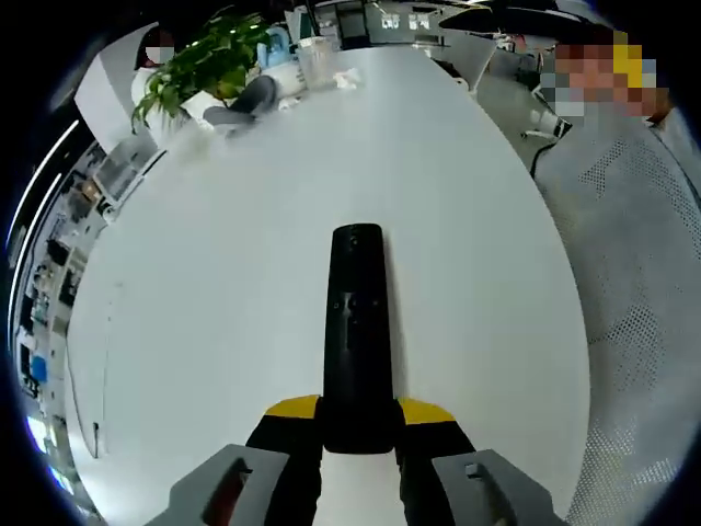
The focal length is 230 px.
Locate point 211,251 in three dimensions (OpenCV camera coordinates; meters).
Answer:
(-0.158, -0.031, 0.205)

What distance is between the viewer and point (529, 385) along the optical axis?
11.6 cm

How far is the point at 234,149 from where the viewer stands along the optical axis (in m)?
0.307

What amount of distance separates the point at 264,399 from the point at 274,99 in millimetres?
557

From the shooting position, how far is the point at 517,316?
138mm

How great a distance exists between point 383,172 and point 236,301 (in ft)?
0.608

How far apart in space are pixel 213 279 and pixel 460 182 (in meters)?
0.257

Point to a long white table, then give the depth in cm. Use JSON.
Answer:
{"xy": [241, 252], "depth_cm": 19.7}

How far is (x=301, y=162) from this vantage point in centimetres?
24.5

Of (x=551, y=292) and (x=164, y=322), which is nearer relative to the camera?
(x=551, y=292)

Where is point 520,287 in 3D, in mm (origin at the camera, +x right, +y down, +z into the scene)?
(120, 5, 146)

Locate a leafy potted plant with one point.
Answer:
(203, 66)

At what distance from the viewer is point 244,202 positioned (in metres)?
0.230

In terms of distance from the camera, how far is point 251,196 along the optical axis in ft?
0.761

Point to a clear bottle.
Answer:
[313,60]

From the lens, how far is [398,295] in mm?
158

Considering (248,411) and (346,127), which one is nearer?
(248,411)

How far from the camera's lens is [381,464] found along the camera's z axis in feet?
0.361

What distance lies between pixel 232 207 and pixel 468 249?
24.9 cm

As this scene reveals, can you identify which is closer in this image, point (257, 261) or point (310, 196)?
point (257, 261)
